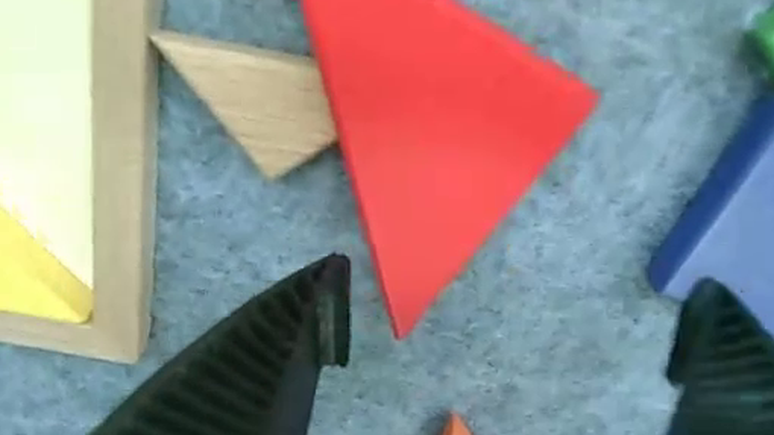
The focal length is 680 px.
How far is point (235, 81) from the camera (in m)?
0.123
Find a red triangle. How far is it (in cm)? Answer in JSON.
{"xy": [453, 115], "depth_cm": 11.8}
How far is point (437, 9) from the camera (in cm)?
10.9
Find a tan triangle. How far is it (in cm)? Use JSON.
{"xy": [266, 94], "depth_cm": 12.4}
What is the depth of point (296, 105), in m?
0.125
